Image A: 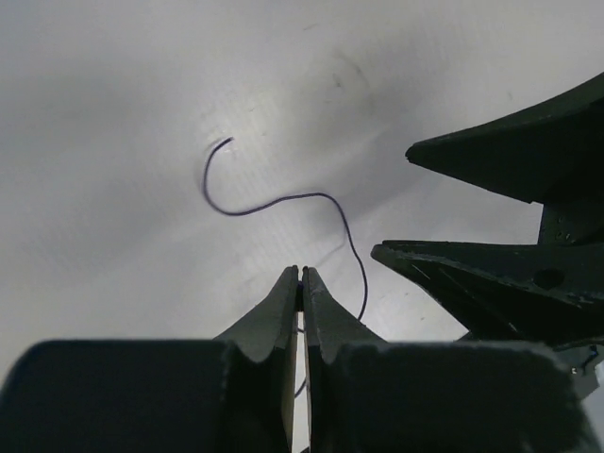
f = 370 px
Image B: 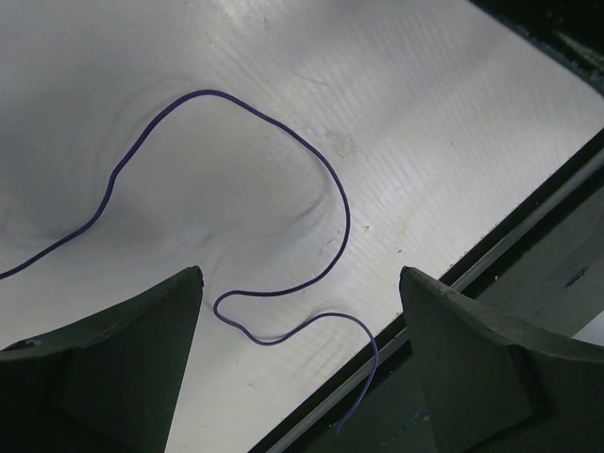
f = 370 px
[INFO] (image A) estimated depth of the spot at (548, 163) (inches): 6.9
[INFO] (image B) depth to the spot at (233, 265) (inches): 6.9
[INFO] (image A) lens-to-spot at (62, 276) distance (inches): 8.0
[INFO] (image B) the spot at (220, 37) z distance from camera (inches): 5.2
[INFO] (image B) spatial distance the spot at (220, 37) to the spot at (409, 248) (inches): 5.7
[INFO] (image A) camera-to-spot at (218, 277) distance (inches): 9.2
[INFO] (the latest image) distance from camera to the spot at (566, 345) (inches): 2.8
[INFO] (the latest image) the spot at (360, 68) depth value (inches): 6.1
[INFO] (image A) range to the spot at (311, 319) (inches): 3.6
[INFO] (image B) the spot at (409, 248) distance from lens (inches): 8.3
